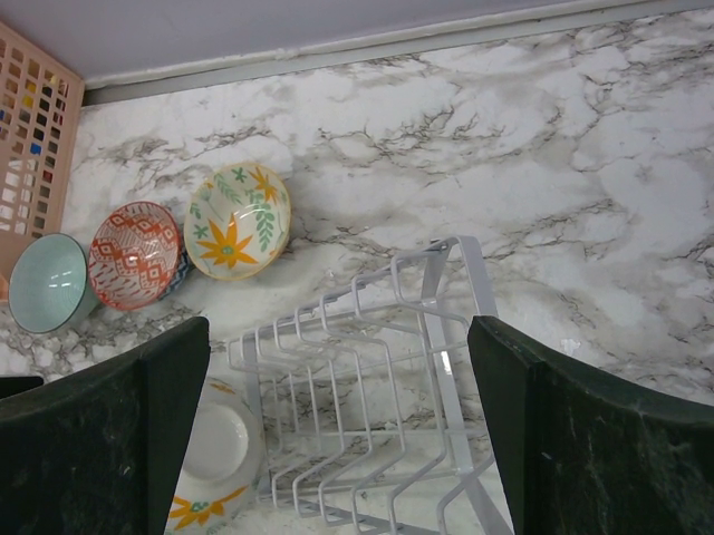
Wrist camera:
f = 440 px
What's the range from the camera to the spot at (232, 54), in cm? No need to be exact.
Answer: 55
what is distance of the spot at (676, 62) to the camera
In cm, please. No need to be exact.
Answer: 40
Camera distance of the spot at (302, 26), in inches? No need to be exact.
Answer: 20
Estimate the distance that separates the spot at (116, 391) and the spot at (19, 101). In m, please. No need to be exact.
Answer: 0.61
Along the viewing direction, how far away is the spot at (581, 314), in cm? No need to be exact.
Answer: 38
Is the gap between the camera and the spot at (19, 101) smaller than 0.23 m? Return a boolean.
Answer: False
